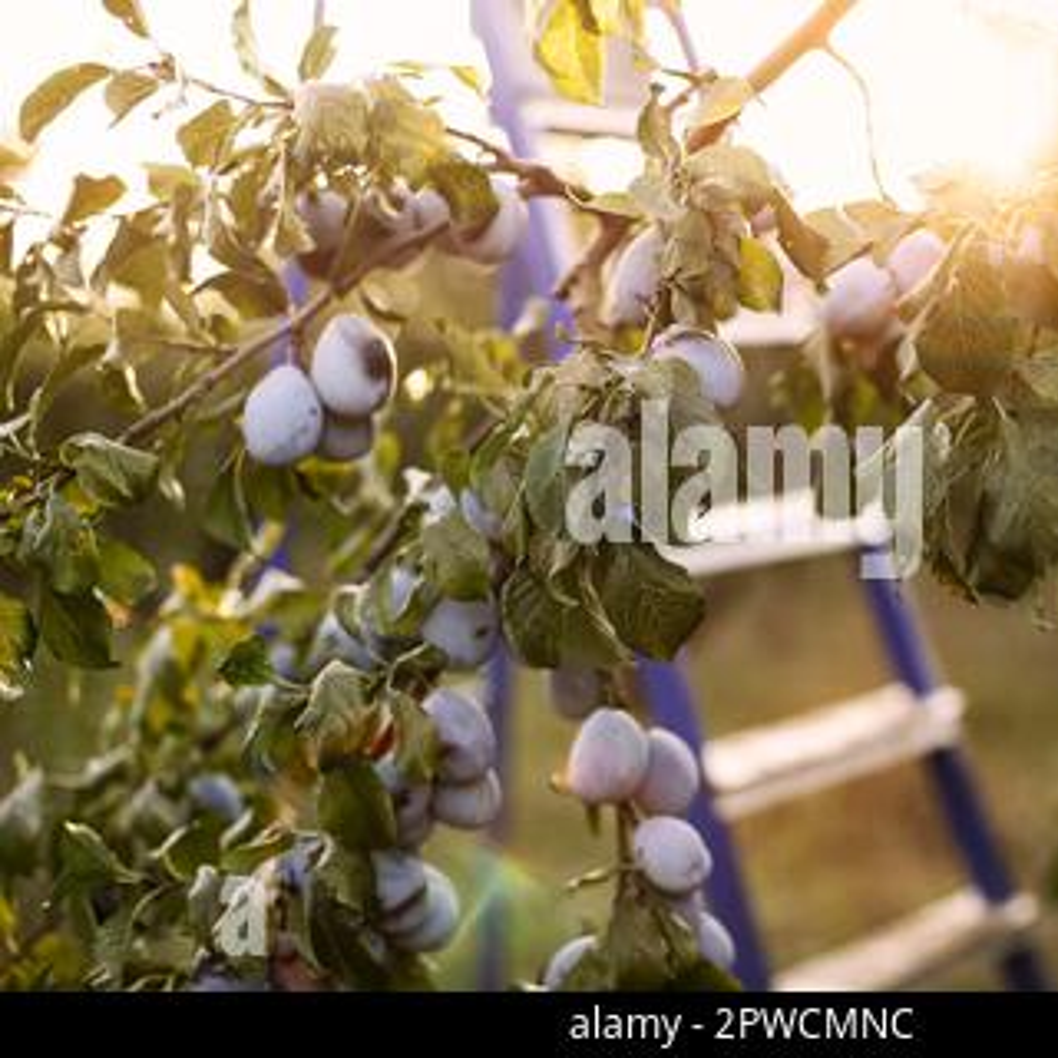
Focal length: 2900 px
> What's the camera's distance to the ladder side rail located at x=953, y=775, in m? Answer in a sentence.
That's 4.11 metres.
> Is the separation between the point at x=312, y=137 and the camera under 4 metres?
yep
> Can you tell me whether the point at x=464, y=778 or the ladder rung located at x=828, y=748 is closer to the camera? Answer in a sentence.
That's the point at x=464, y=778.
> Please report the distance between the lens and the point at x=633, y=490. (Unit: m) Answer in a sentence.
Its depth is about 1.94 metres.
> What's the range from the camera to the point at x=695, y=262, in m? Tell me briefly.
Close to 2.05 metres.
